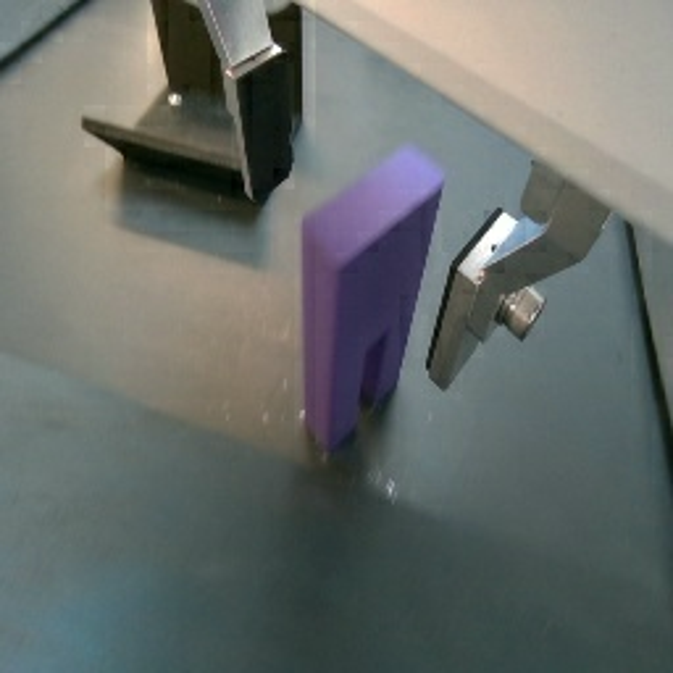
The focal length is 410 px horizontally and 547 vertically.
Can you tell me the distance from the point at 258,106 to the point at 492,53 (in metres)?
0.11

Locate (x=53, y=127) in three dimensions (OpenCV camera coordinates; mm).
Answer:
(-220, -126, 326)

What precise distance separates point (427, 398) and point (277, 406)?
0.08 m

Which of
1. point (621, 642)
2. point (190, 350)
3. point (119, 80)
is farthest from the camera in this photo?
point (119, 80)

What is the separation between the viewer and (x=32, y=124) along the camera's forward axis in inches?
12.82

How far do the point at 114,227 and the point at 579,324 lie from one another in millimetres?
304

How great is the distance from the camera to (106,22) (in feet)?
1.34

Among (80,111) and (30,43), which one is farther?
(30,43)

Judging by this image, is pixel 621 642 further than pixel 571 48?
Yes

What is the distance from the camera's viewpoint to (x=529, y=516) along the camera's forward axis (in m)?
0.19

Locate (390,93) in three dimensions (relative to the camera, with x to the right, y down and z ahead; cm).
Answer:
(5.5, -16.3, 36.5)

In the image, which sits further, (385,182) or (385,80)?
(385,80)

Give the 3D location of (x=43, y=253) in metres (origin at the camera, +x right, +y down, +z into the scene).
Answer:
(-0.184, -0.040, 0.262)

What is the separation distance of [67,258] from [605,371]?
33.3 centimetres

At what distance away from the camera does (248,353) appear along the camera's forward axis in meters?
0.23

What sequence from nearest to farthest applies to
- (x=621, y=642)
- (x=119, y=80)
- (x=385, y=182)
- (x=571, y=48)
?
(x=571, y=48), (x=385, y=182), (x=621, y=642), (x=119, y=80)

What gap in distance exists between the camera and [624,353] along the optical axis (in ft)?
0.79

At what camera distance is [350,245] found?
13.0 centimetres

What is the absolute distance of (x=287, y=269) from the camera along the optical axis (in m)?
0.26

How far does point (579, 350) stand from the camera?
0.24 metres

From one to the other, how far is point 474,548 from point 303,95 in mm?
301

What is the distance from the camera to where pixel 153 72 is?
36.8 centimetres

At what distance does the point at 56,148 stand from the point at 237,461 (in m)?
0.26
